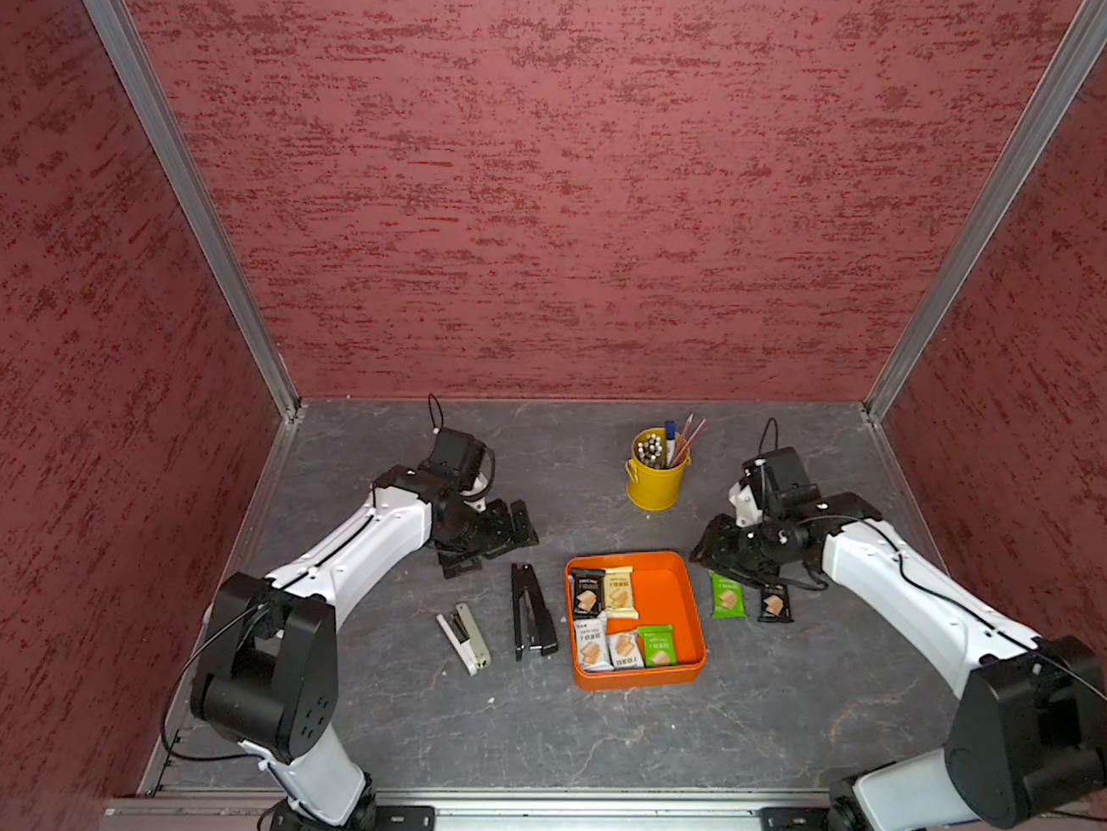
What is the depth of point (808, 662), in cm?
90.9
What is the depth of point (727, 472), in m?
1.136
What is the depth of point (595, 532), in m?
1.051
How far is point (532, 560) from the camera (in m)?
1.010
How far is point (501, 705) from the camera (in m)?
0.862
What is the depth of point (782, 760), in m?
0.823
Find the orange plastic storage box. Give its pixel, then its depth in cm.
(634, 616), 94.0 cm
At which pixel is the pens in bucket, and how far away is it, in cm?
(667, 451), 104.5 cm
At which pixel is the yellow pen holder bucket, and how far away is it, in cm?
(652, 489), 104.1 cm
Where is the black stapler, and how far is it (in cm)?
(534, 628), 91.3 cm
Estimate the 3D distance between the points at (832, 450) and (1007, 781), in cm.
80.4
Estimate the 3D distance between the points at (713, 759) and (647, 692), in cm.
11.9
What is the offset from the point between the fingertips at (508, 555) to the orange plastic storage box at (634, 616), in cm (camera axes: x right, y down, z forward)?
18.9, 9.9, 4.4
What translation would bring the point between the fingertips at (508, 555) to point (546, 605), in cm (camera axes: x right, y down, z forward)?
5.4, 8.3, 4.6
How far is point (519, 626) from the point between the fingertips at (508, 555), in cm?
11.1
